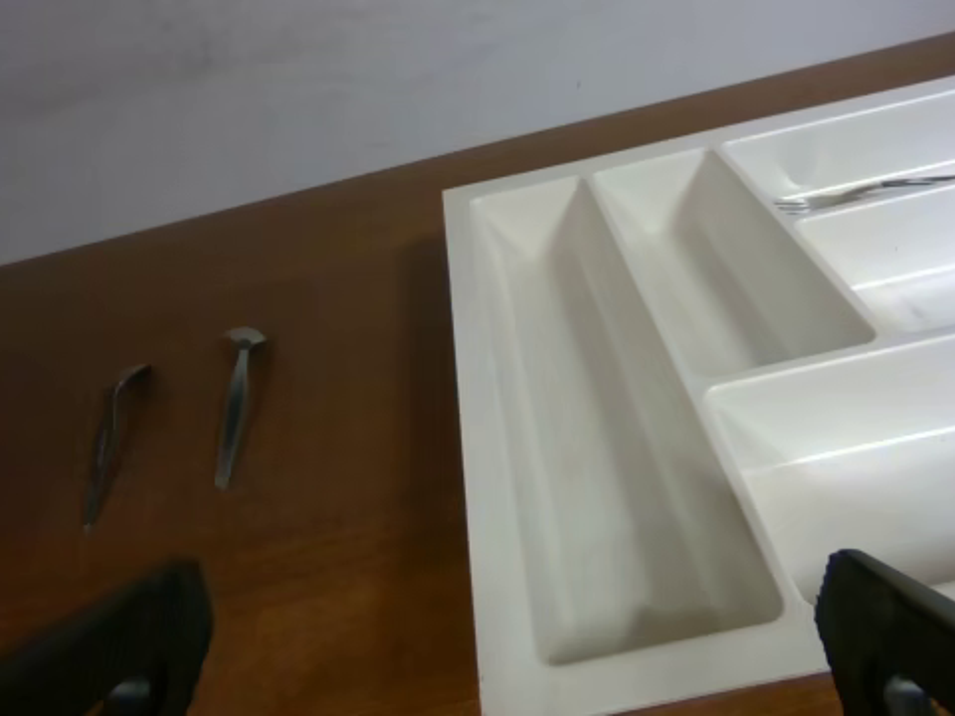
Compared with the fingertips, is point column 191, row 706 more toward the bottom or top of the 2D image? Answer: Point column 191, row 706 is nearer the bottom of the 2D image than the fingertips.
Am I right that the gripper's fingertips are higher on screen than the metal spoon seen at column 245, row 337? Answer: No.
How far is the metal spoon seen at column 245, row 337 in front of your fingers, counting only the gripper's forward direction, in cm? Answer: Roughly 31.8 centimetres ahead of the tips.
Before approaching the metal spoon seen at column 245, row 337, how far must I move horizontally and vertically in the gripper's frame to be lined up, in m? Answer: You'd move 0.182 metres to the left and 0.102 metres down.
